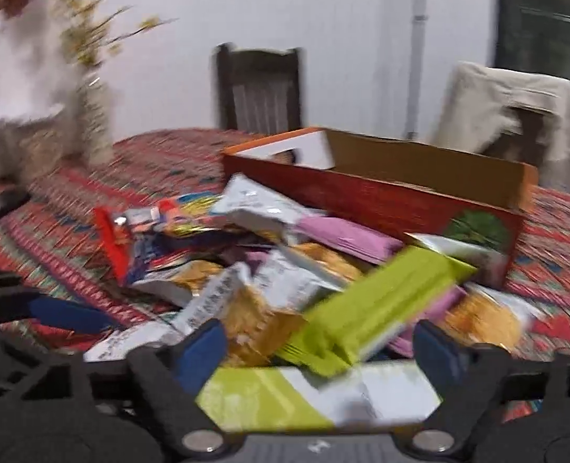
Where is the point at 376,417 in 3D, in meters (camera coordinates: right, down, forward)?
(0.041, 0.087, 0.164)

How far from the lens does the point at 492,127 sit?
1.132m

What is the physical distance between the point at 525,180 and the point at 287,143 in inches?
12.54

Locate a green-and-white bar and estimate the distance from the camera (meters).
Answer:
(319, 396), 0.178 meters

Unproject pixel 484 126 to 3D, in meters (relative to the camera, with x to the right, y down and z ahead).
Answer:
(0.656, -0.353, 1.145)

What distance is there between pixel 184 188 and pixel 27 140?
0.326 m

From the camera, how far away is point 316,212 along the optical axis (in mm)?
367

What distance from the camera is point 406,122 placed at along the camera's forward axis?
5.886 ft

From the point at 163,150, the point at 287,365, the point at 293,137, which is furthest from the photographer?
the point at 163,150

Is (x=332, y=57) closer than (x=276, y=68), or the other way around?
(x=276, y=68)

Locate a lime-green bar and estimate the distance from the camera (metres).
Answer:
(376, 306), 0.224 metres

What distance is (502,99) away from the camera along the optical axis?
1.092 meters

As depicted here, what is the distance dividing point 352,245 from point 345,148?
0.324m

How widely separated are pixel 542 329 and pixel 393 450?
0.863 feet

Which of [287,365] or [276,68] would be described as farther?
[276,68]

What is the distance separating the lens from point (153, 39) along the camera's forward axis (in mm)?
833

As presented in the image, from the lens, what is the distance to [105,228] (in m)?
0.311

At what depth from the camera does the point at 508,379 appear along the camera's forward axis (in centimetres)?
7.4

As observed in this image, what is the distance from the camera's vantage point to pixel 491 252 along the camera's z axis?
0.883 feet
